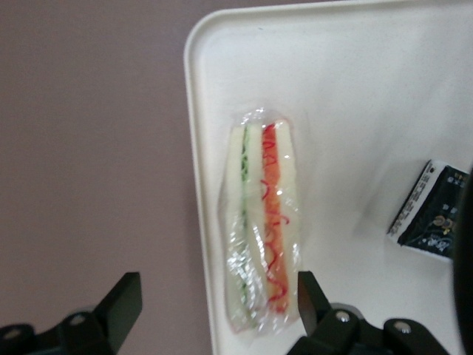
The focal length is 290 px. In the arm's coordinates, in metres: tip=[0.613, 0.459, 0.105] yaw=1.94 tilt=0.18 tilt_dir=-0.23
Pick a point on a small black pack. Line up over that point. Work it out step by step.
Small black pack: at (432, 211)
Spot straight below the gripper: (236, 221)
Offset right in the picture: about 0.150 m
Offset up in the picture: about 0.006 m
Picture right, in the arm's axes = (cos(yaw), sin(yaw)) = (cos(1.94), sin(1.94)) = (-0.361, 0.933)
Picture up, in the arm's axes = (-sin(yaw), cos(yaw)) = (-0.933, -0.361)
Move = offset right * picture right + offset up * picture up = 0.150 * (-0.361, 0.933) + 0.006 * (-0.933, -0.361) = (-0.060, 0.138) m
Goal = tip + move = (0.613, 0.459) + (-0.060, 0.138) = (0.553, 0.597) m
Distance to move = sqrt((-0.060)^2 + 0.138^2) = 0.150 m
Lined up before the move (within 0.02 m)? 0.150 >= 0.02, so no
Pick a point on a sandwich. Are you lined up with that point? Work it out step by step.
Sandwich: at (264, 225)
Spot straight below the gripper: (236, 221)
Offset right in the picture: about 0.021 m
Offset up in the picture: about -0.001 m
Picture right, in the arm's axes = (cos(yaw), sin(yaw)) = (cos(1.94), sin(1.94)) = (-0.361, 0.933)
Picture up, in the arm's axes = (-sin(yaw), cos(yaw)) = (-0.933, -0.361)
Move = offset right * picture right + offset up * picture up = 0.021 * (-0.361, 0.933) + (-0.001) * (-0.933, -0.361) = (-0.007, 0.020) m
Goal = tip + move = (0.613, 0.459) + (-0.007, 0.020) = (0.606, 0.479) m
Distance to move = sqrt((-0.007)^2 + 0.020^2) = 0.021 m
Lined up (within 0.02 m)? 0.021 >= 0.02, so no
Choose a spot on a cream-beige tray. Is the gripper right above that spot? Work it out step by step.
Cream-beige tray: at (355, 89)
Spot straight below the gripper: (236, 221)
Offset right in the picture: about 0.092 m
Offset up in the picture: about 0.099 m
Picture right, in the arm's axes = (cos(yaw), sin(yaw)) = (cos(1.94), sin(1.94)) = (-0.361, 0.933)
Picture up, in the arm's axes = (-sin(yaw), cos(yaw)) = (-0.933, -0.361)
Move = offset right * picture right + offset up * picture up = 0.092 * (-0.361, 0.933) + 0.099 * (-0.933, -0.361) = (-0.126, 0.050) m
Goal = tip + move = (0.613, 0.459) + (-0.126, 0.050) = (0.487, 0.509) m
Distance to move = sqrt((-0.126)^2 + 0.050^2) = 0.136 m
Lined up (within 0.02 m)? 0.136 >= 0.02, so no
